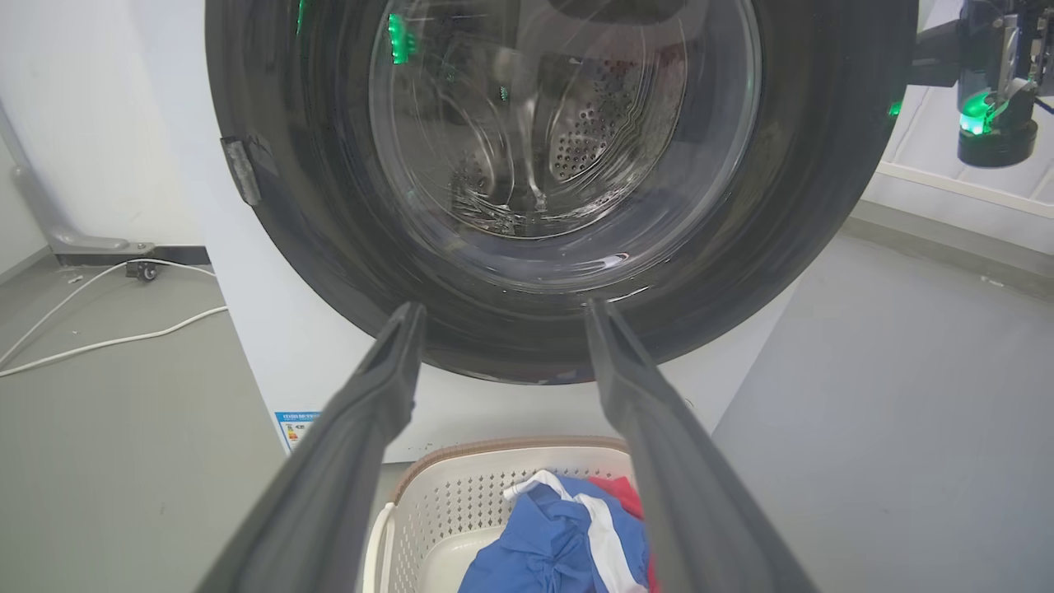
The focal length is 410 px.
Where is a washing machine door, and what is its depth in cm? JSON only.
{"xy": [823, 206], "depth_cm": 33.2}
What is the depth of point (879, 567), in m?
0.50
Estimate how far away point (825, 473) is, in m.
0.62
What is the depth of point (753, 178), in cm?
34.2
